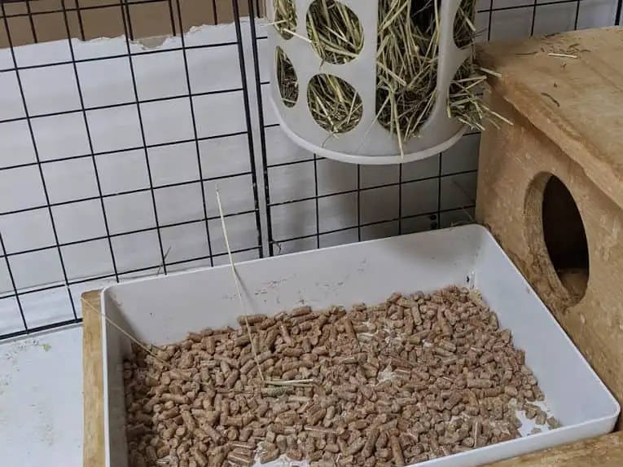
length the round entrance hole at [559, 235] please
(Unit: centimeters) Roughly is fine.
around 11 cm
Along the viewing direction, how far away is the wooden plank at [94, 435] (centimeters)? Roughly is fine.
The camera is 100 cm from the wooden plank at [94, 435].
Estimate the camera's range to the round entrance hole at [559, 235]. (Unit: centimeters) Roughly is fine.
Depth: 123 cm.
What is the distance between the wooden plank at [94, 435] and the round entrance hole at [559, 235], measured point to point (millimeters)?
roughly 442 mm
